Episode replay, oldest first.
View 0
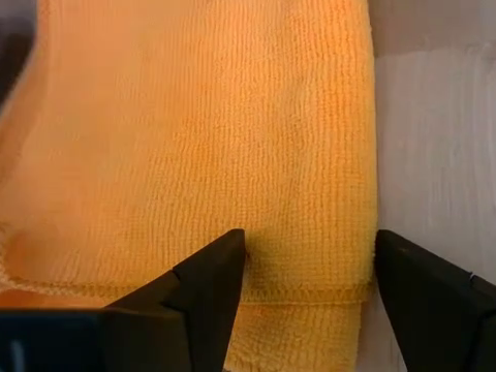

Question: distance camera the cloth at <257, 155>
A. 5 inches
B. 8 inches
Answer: A

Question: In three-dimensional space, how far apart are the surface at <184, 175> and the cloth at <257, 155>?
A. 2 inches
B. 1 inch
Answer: B

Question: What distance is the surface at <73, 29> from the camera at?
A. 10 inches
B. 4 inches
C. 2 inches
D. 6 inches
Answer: D

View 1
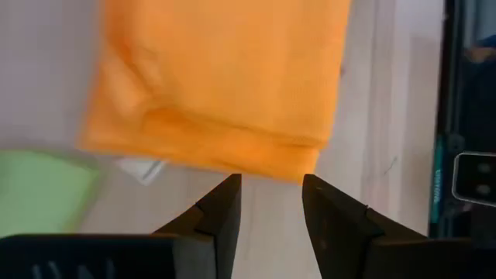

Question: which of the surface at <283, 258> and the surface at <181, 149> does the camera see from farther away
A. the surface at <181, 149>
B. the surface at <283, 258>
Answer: B

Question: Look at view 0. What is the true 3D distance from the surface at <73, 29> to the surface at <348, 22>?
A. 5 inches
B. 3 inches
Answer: A

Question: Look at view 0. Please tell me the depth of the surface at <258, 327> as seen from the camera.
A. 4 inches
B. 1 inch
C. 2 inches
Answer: A

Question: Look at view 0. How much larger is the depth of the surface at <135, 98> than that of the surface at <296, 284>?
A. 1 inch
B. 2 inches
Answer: B

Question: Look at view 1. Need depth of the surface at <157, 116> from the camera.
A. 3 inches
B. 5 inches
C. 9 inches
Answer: B

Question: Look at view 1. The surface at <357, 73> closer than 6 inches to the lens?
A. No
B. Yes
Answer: A

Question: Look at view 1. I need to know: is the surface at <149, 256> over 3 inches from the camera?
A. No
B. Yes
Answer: A

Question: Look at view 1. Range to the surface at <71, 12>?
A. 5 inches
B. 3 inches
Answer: A

